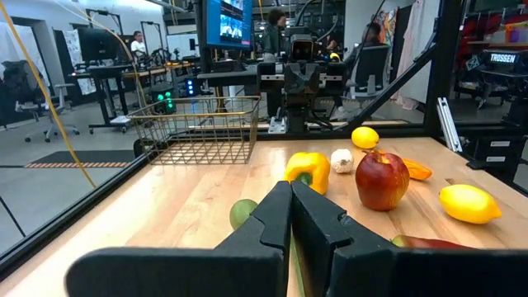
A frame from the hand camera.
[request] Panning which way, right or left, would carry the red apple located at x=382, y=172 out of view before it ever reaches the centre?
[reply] left
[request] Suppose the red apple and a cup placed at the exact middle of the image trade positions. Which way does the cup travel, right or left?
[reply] right
